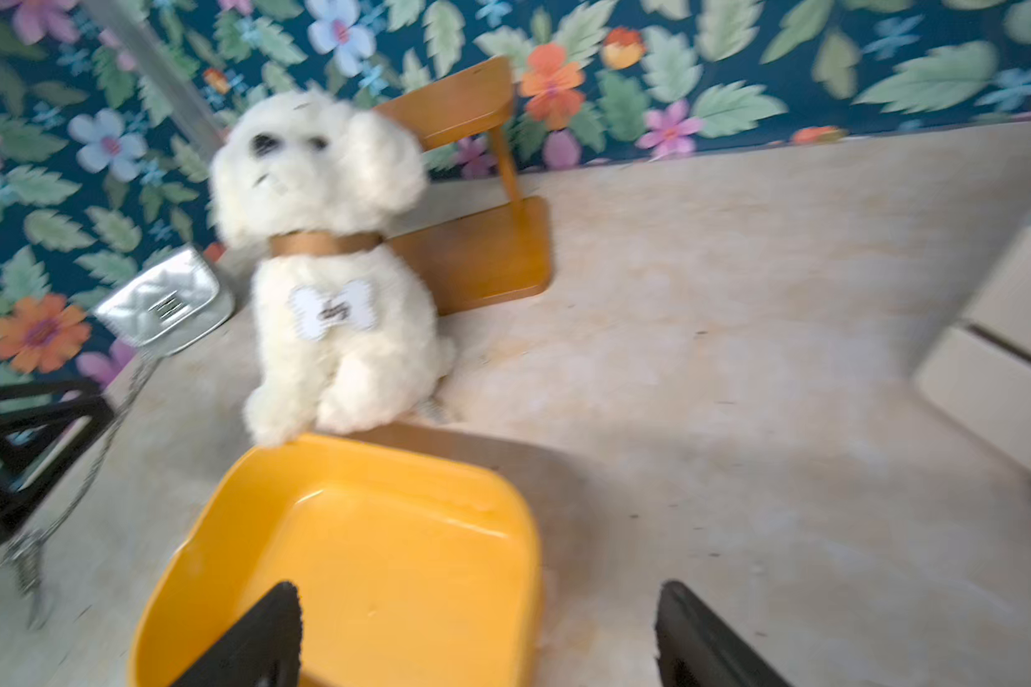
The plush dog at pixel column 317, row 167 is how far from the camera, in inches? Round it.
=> 11 in.
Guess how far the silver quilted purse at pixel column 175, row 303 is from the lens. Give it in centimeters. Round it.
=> 54 cm.
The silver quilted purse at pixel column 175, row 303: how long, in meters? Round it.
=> 0.14 m.
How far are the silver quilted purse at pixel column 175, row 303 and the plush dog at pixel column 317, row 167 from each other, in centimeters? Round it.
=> 39 cm.
